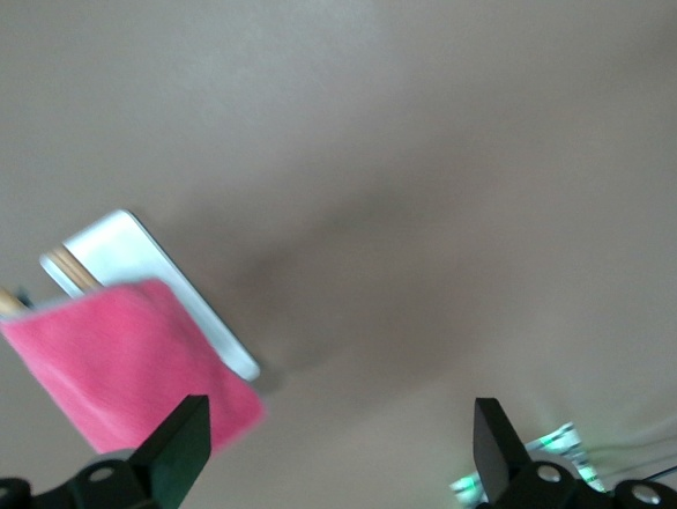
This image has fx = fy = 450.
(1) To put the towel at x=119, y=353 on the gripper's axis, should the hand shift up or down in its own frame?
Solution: Down.
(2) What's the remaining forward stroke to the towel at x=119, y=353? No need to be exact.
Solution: 217 millimeters.
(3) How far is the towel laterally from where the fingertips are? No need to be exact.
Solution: Left 210 millimeters.
